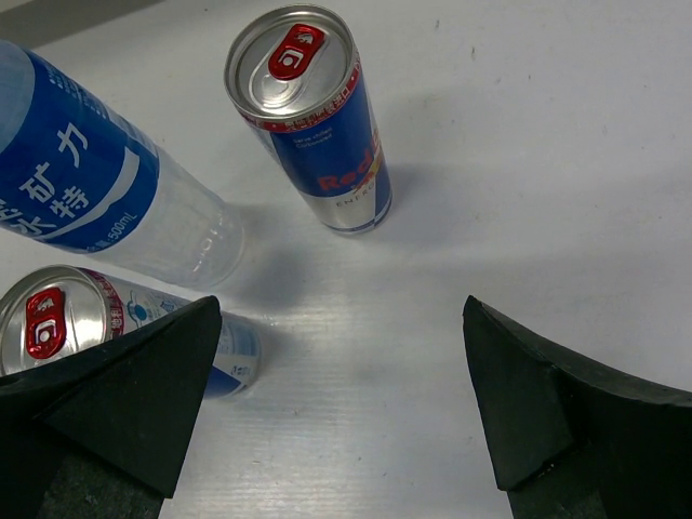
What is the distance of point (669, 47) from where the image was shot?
27.2cm

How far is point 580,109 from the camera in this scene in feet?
0.892

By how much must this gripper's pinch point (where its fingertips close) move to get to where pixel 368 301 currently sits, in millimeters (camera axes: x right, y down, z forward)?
(14, 9, 116)

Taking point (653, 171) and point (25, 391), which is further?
point (653, 171)

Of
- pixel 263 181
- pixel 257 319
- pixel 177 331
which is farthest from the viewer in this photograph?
pixel 263 181

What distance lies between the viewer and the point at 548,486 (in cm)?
8.2

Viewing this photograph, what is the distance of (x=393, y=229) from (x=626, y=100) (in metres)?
0.170

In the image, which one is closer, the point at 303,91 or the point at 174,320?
the point at 174,320

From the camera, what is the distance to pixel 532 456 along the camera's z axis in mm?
90

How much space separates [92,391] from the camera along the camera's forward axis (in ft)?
0.259

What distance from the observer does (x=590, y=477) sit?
0.068m

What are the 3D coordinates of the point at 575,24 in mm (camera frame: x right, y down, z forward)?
(152, -160, 289)

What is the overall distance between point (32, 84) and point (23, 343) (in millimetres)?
89

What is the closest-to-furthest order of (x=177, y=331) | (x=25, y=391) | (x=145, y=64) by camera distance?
(x=25, y=391) → (x=177, y=331) → (x=145, y=64)

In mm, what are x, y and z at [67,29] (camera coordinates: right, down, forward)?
(-263, -208, 385)

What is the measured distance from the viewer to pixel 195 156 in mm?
320

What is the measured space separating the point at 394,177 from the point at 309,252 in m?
0.075

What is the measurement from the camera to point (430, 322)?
0.255 meters

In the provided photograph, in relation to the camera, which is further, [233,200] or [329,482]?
[233,200]

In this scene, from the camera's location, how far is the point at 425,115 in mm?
292

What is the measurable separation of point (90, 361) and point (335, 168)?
0.420 feet

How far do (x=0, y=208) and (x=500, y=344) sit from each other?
6.84 inches

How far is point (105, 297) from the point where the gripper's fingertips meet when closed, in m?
0.084

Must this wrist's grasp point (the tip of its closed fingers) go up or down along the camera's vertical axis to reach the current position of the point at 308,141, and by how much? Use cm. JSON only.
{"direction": "up", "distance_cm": 6.4}

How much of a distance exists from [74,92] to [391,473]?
0.774ft

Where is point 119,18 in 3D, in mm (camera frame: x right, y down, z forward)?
(-211, -213, 376)

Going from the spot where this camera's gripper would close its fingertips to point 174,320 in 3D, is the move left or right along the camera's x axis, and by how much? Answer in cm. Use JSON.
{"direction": "left", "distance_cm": 4.5}
